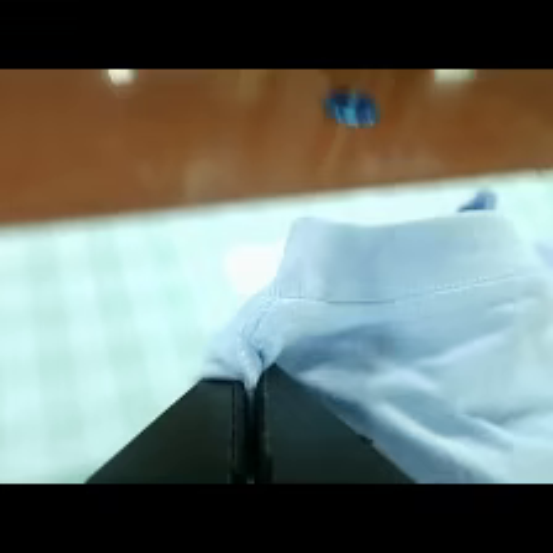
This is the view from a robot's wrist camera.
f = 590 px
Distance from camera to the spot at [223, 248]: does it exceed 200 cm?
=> no
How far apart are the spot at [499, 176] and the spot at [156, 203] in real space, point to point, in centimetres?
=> 59.7 cm
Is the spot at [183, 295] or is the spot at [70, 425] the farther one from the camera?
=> the spot at [183, 295]
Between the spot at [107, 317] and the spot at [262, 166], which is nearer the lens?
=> the spot at [107, 317]
